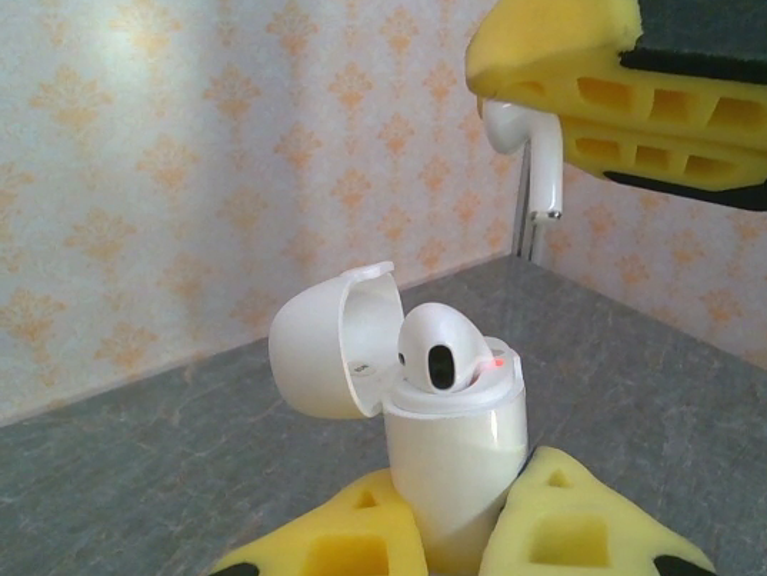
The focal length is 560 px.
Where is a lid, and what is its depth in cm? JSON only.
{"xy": [334, 362], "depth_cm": 7.4}
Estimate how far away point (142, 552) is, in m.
0.41
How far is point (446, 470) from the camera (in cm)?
7.3
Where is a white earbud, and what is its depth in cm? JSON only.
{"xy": [512, 123], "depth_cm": 11.5}
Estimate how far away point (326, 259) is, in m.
0.73
